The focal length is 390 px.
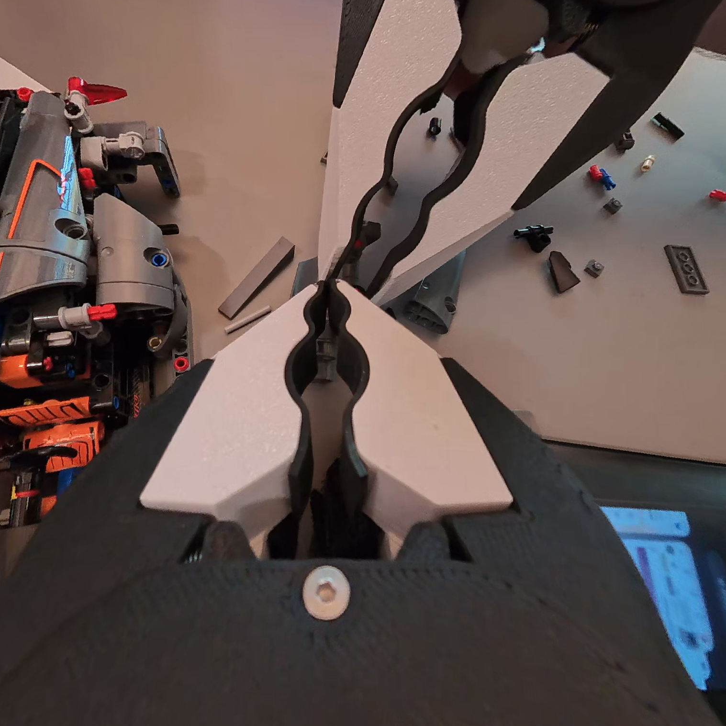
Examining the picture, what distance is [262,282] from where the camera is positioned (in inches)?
7.11

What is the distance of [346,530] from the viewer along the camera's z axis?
15.4 cm

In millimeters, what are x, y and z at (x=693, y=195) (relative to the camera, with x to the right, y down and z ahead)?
(219, -115, 271)

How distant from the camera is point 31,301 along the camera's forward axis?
0.11 meters

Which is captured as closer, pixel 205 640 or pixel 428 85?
pixel 205 640

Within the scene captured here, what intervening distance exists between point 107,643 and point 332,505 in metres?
0.12

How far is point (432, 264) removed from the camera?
0.14m

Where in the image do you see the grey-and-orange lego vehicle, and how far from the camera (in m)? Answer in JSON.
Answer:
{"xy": [19, 264], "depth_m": 0.103}

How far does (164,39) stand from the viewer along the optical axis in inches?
8.51

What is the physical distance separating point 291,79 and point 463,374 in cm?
24.1

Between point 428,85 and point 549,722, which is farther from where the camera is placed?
point 428,85

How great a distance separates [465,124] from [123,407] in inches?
6.60

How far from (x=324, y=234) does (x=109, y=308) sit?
0.256ft

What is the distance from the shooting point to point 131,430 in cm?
7.4

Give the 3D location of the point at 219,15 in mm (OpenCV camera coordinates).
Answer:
(-99, -239, 232)

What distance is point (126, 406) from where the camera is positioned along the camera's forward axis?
14.6 centimetres

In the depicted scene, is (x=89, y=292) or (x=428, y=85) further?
(x=89, y=292)

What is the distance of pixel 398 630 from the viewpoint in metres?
0.05
